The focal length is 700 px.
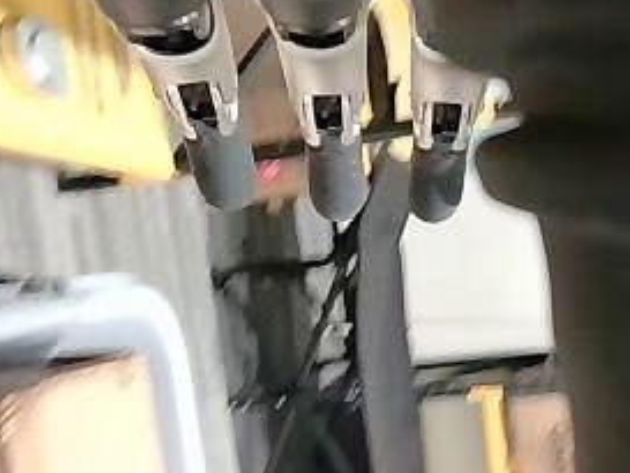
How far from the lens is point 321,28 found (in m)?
0.125

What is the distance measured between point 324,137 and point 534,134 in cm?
10.1

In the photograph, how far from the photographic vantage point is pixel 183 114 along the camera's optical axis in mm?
154

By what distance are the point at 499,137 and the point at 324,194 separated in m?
0.114

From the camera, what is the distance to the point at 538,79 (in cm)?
6.3

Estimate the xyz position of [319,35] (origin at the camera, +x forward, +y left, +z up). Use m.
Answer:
(0.131, -0.001, 0.036)

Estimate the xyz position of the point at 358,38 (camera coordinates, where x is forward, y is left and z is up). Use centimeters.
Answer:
(13.4, -0.9, 3.6)

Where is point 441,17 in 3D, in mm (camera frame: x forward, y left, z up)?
(76, -14, 23)

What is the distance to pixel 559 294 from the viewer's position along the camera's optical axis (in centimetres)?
6.7

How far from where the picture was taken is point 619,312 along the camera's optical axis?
0.197ft

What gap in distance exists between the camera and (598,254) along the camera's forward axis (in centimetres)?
6.1

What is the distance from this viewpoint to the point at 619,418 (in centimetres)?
6.1

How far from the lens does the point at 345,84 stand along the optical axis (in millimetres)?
145

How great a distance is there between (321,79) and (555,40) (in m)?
0.088

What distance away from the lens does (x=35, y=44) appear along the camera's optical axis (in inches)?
28.93
